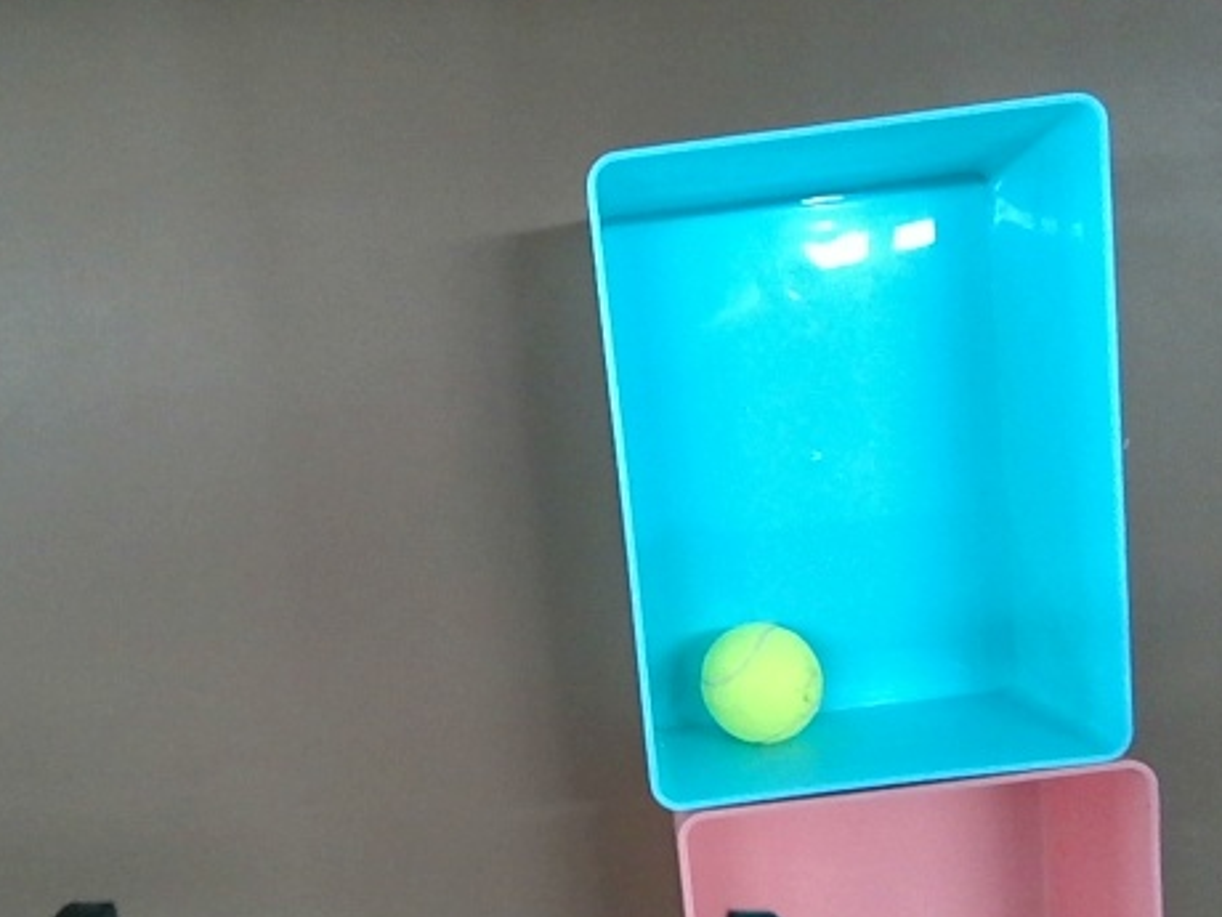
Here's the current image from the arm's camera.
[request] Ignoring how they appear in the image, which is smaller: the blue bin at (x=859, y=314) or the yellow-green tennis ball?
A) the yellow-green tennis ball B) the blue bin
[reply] A) the yellow-green tennis ball
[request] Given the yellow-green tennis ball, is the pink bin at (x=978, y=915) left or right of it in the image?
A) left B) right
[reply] B) right
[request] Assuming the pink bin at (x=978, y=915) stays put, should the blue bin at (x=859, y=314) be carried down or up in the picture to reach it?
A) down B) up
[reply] A) down
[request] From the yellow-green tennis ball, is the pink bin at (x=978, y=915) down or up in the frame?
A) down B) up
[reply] A) down
